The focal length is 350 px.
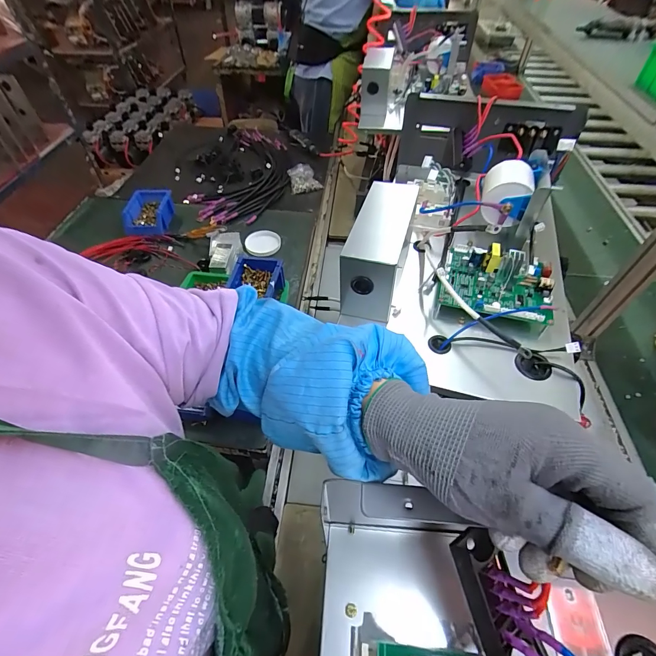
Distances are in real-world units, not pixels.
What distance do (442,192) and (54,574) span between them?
72.4 cm

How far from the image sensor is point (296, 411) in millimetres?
222

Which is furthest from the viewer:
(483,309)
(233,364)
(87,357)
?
(483,309)

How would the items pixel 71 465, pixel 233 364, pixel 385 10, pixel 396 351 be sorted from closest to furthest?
1. pixel 71 465
2. pixel 396 351
3. pixel 233 364
4. pixel 385 10

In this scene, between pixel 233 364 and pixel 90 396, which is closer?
pixel 90 396

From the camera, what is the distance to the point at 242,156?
130.9cm

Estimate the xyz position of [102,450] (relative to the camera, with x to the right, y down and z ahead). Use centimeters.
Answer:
(-11.6, 6.3, 18.0)

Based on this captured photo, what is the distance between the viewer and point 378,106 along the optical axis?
3.119ft

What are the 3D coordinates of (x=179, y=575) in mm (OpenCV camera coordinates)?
(-78, 130, 185)

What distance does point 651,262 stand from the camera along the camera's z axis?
62.7 cm

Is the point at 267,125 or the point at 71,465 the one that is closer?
the point at 71,465

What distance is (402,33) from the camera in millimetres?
1124

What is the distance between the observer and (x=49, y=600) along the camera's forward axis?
0.464 feet

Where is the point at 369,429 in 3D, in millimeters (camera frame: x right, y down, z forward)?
(25, 61, 211)

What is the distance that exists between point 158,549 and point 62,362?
109 mm

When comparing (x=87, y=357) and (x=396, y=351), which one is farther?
(x=396, y=351)

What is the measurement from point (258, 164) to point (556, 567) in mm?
1360

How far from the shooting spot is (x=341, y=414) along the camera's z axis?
0.208 meters

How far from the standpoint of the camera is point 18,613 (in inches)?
5.19

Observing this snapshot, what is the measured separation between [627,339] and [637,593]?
917 mm

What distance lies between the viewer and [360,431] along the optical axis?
224mm

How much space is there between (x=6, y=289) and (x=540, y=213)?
621 mm

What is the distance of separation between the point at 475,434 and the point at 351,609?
229 mm
